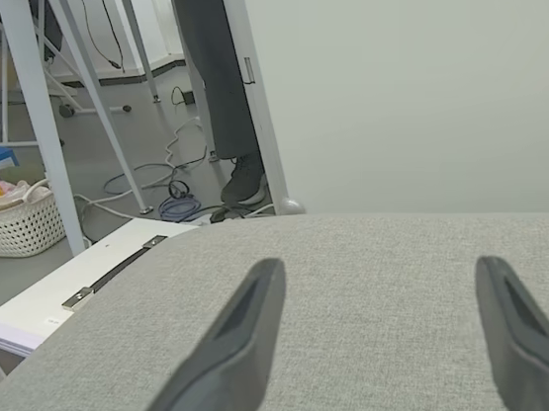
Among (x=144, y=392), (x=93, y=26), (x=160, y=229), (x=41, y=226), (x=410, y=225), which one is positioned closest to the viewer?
(x=144, y=392)

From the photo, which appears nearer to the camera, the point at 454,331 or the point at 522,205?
the point at 454,331

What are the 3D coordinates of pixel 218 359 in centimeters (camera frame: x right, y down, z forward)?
(-0.9, 2.5, 7.8)

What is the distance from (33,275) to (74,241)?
19.5 centimetres

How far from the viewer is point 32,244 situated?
135.9 cm

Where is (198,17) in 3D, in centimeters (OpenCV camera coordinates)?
(-16.4, -42.3, 115.6)

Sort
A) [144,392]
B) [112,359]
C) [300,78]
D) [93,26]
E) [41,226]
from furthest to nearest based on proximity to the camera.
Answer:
[93,26] → [41,226] → [300,78] → [112,359] → [144,392]

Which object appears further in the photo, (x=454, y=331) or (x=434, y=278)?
(x=434, y=278)

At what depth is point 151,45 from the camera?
2.999 metres

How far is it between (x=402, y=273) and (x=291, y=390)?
0.392ft

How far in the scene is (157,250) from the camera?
1.632 ft

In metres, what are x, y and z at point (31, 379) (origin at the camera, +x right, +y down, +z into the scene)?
(-0.165, 0.120, 0.351)

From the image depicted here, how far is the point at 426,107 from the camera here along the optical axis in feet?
1.980

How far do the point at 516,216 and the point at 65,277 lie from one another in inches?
29.42

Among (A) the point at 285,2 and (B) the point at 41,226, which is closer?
(A) the point at 285,2

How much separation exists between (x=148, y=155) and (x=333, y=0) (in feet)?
4.781

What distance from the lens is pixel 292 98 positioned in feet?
2.225

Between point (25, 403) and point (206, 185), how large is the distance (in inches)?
51.22

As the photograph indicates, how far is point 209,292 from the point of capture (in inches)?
14.98

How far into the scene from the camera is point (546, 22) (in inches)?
19.62

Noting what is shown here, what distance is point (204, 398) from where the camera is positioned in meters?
0.071

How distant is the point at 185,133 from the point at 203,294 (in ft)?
5.895

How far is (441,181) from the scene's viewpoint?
64.6 centimetres
